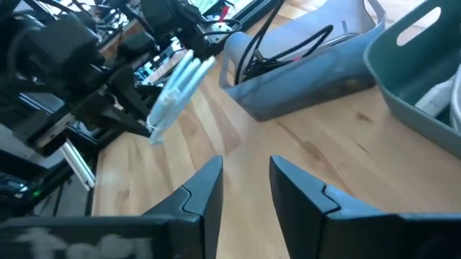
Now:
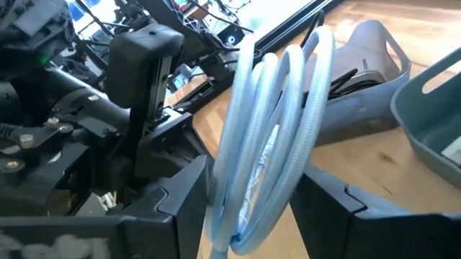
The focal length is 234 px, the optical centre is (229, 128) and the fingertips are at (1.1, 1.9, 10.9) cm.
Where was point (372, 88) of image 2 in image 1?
[346, 43]
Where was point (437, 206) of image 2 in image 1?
[413, 165]
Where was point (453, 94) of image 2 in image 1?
[429, 46]
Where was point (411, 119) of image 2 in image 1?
[386, 73]
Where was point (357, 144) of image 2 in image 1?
[334, 106]
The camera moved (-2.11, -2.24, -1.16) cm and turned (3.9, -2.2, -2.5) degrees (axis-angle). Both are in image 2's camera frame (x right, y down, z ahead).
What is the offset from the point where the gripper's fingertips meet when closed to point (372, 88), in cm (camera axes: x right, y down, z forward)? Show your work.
Match in image 1: (346, 43)
Lens distortion: small
With the camera's turn undone = (346, 43) rotated by (-3.9, 2.2, 2.5) degrees = (358, 64)
Shift in y = 64 - 88 = -24 px
Pixels from centre = 64 - 128 = -64 px
Depth = (focal length * move down - pixels from centre * move ahead) / shift = (234 * (-2.24) - (-64) * (-1.16)) / (-24) = (-524.16 - 74.24) / (-24) = -598.4 / (-24) = 24.9 cm
Right of the camera ~ 15.5 cm
Down from the camera ~ -4.3 cm
From the fingertips = (right, down, depth) - fingertips = (15.5, -4.3, 24.9) - (1.1, 1.9, 10.9) = (14.4, -6.2, 14.0) cm
If I closed now, would that point be between the fingertips? no
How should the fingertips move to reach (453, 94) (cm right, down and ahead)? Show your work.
Match in image 1: (429, 46)
Lens distortion: small
With the camera's turn undone = (429, 46) rotated by (-3.9, 2.2, 2.5) degrees = (444, 70)
Shift in y = 70 - 94 = -24 px
Pixels from centre = 70 - 128 = -58 px
Depth = (focal length * move down - pixels from centre * move ahead) / shift = (234 * (-2.24) - (-58) * (-1.16)) / (-24) = (-524.16 - 67.28) / (-24) = -591.44 / (-24) = 24.6 cm
Right of the camera ~ 23.9 cm
Down from the camera ~ -3.6 cm
From the fingertips = (right, down, depth) - fingertips = (23.9, -3.6, 24.6) - (1.1, 1.9, 10.9) = (22.8, -5.5, 13.7) cm
If I closed now, would that point be between the fingertips? no
